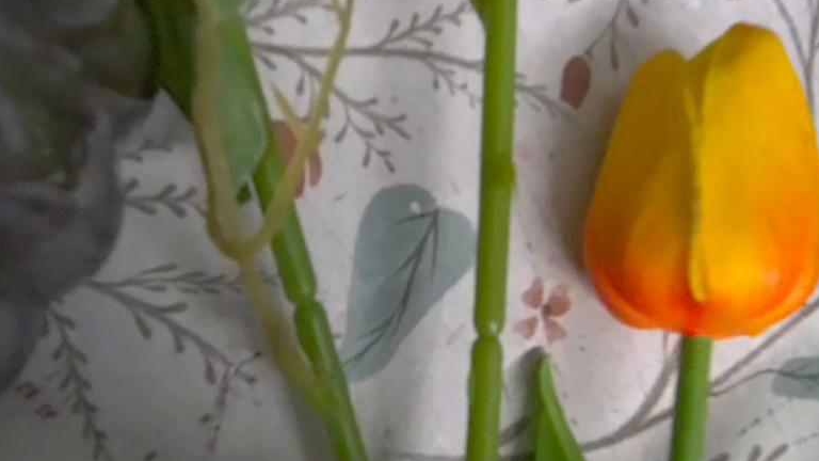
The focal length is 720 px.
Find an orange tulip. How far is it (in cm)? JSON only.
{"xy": [706, 206], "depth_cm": 9.8}
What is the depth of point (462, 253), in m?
0.118
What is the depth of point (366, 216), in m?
0.114
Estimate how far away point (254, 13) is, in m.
0.109
